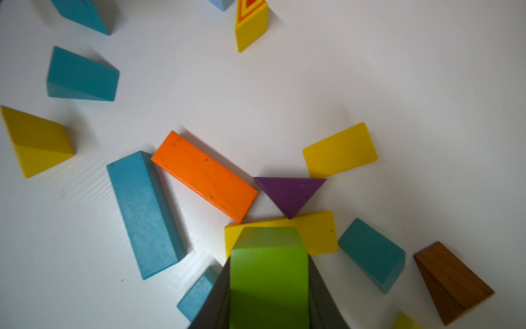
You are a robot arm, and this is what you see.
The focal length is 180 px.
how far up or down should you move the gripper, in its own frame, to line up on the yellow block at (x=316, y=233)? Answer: 3.2 cm down.
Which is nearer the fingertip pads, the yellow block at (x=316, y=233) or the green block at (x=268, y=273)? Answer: The green block.
